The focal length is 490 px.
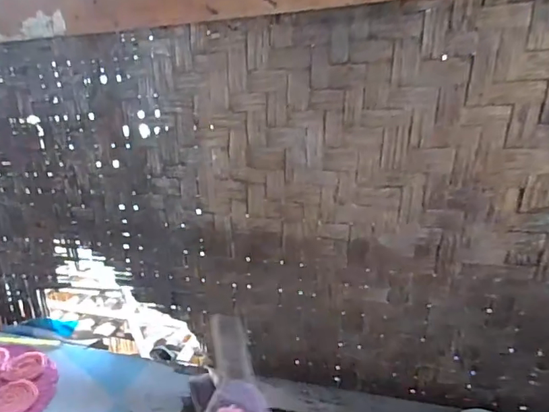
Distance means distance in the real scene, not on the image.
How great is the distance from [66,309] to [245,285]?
598mm

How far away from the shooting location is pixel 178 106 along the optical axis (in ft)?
2.994

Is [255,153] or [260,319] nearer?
[255,153]

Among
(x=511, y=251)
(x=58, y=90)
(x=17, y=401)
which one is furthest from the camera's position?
(x=58, y=90)

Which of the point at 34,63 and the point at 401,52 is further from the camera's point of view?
the point at 34,63

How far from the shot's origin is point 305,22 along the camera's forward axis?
830mm

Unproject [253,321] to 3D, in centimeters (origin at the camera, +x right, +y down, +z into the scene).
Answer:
(-4.8, 25.0, 103.1)

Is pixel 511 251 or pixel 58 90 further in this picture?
pixel 58 90

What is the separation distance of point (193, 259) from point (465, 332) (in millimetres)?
526

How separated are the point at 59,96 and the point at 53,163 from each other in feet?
0.493

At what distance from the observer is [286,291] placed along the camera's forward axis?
98.2cm

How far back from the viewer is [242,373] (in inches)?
41.47

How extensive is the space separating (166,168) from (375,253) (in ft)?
1.388

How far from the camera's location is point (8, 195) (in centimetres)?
107.4

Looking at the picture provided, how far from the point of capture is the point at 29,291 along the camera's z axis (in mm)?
1165

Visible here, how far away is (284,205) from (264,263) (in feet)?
0.426

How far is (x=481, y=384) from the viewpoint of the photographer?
95.3 cm

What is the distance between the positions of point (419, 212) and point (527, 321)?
25.8cm

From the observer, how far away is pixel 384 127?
2.763ft

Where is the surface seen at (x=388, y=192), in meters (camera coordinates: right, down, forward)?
(0.180, -0.017, 0.873)

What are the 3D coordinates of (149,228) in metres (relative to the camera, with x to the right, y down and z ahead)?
(-0.269, 0.048, 1.017)

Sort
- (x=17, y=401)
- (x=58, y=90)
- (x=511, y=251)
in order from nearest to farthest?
(x=17, y=401) < (x=511, y=251) < (x=58, y=90)

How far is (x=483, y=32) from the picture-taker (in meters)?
0.781
